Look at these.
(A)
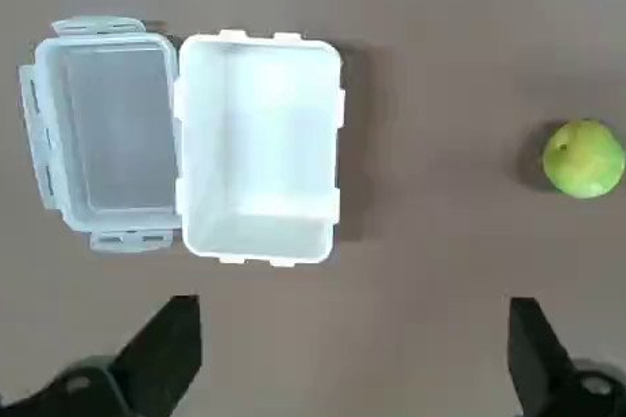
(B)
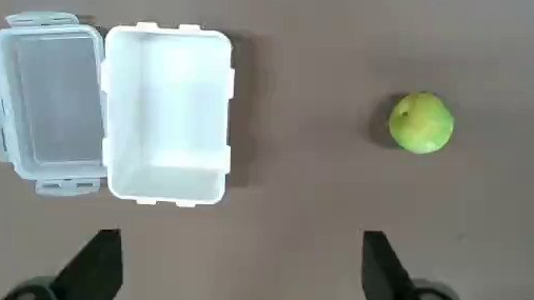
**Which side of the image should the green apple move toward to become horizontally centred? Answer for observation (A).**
left

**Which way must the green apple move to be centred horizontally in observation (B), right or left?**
left

